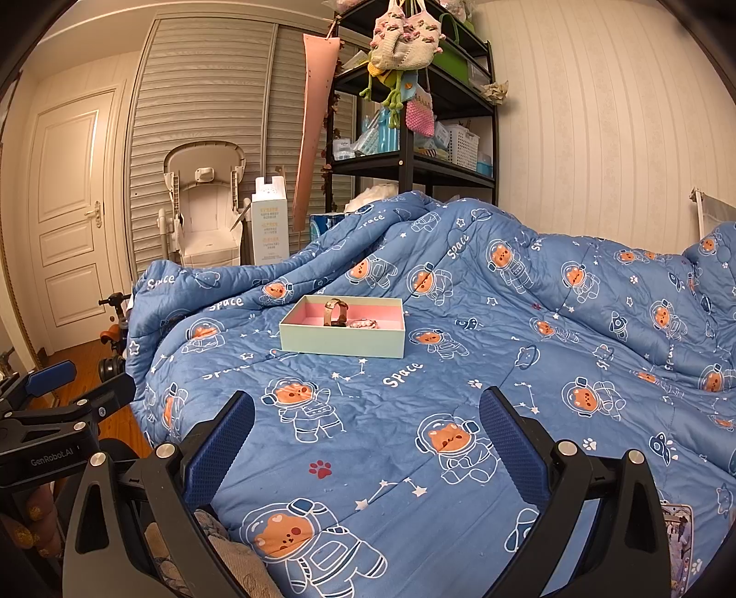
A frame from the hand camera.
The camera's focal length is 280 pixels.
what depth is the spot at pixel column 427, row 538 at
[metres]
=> 0.16 metres.
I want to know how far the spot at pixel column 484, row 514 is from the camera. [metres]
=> 0.18 metres.
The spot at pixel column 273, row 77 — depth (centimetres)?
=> 130 centimetres, roughly.
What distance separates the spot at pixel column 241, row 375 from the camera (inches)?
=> I'd estimate 14 inches.
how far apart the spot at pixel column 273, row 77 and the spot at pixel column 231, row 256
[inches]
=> I get 49 inches.
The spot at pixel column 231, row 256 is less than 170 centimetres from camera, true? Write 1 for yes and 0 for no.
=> 1
